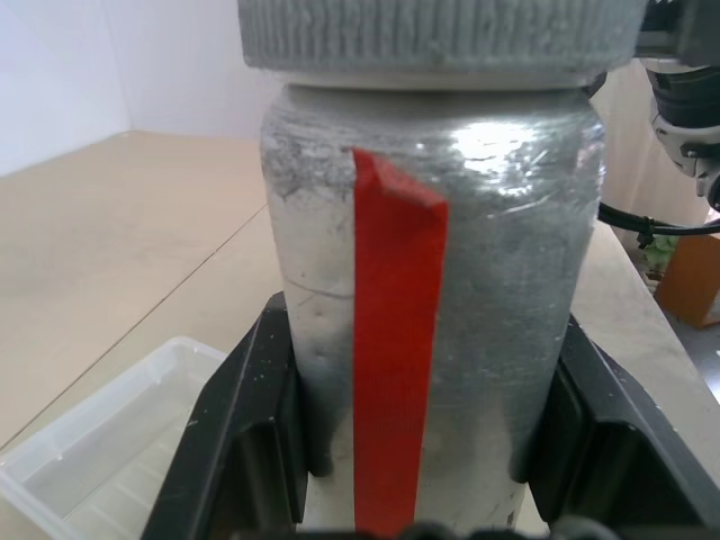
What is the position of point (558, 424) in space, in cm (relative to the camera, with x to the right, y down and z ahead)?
(2.9, 2.3, 6.5)

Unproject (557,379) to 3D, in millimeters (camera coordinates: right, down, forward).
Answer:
(29, 16, 65)

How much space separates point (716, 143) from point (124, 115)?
0.839 meters

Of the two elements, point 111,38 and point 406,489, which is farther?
point 111,38

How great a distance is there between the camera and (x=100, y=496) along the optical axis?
0.220m

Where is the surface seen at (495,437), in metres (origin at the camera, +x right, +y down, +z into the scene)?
(0.020, 0.024, 0.064)

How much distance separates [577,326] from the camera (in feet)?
0.245

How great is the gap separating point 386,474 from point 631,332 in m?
0.317

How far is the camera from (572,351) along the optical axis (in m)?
0.069

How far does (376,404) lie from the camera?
0.061m

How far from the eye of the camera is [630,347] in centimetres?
30.6

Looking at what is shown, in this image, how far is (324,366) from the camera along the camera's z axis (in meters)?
0.062

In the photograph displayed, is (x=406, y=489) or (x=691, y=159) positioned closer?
(x=406, y=489)

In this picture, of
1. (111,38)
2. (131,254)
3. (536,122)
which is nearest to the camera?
(536,122)

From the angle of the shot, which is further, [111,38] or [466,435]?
[111,38]

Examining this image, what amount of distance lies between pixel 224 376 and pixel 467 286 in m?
0.038

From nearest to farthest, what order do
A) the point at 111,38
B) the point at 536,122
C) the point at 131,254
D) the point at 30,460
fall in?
the point at 536,122 → the point at 30,460 → the point at 131,254 → the point at 111,38

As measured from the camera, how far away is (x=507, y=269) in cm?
5.4

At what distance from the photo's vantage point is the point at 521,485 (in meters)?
0.075

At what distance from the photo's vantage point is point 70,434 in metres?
0.225

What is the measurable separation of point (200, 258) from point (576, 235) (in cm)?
39.5

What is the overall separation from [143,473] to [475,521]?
217mm
